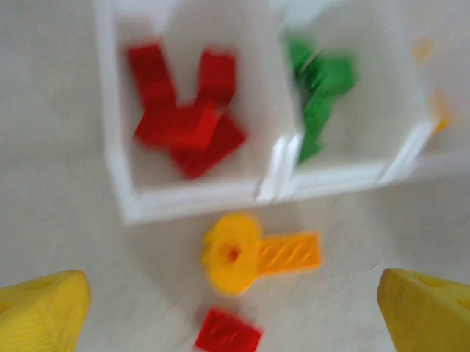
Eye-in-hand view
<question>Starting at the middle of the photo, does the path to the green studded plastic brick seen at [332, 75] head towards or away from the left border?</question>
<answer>away from</answer>
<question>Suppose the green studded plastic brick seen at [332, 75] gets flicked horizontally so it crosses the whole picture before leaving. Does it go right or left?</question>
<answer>left</answer>
